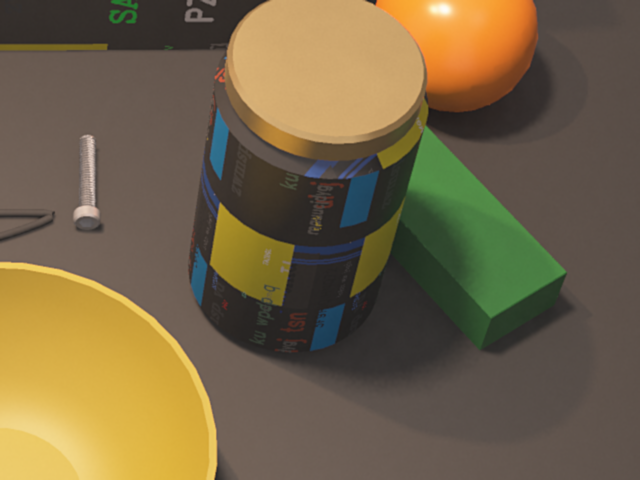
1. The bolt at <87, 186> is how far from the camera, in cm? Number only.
94.8
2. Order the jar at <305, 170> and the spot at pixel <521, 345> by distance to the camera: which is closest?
jar at <305, 170>
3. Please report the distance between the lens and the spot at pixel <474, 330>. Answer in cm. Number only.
92.9
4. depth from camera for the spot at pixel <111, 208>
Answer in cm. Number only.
95.4
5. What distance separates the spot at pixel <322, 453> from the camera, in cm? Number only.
88.9
